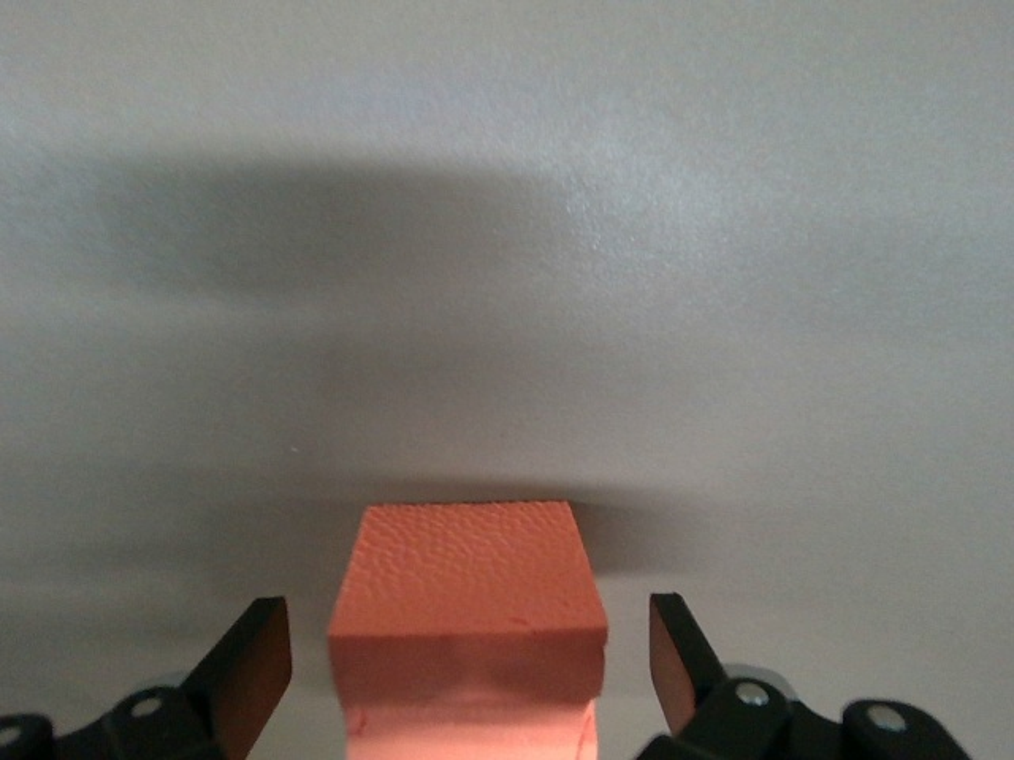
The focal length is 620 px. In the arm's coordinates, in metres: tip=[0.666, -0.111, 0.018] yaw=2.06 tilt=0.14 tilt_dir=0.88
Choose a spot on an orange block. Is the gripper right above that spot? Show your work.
Orange block: at (469, 611)
Where the gripper would land: (470, 605)
Offset right in the picture: about 0.000 m
Offset up in the picture: about 0.016 m
Picture right, in the arm's axes = (cos(yaw), sin(yaw)) = (cos(2.06), sin(2.06)) = (-0.470, 0.883)
Picture up, in the arm's axes = (-sin(yaw), cos(yaw)) = (-0.883, -0.470)
Move = offset right * picture right + offset up * picture up = 0.000 * (-0.470, 0.883) + 0.016 * (-0.883, -0.470) = (-0.014, -0.008) m
Target = tip + move = (0.666, -0.111) + (-0.014, -0.008) = (0.652, -0.119) m
Distance to move = sqrt((-0.014)^2 + (-0.008)^2) = 0.016 m
Lined up (within 0.02 m)? 0.016 < 0.02, so yes
